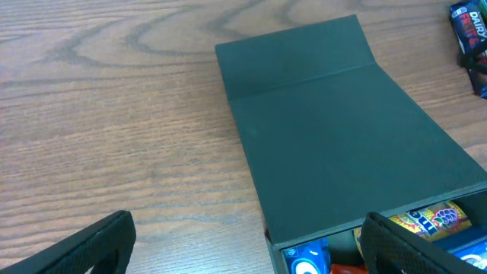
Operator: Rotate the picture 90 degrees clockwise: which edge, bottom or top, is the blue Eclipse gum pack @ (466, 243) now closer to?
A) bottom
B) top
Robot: A
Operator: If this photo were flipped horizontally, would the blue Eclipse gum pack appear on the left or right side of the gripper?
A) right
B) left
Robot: B
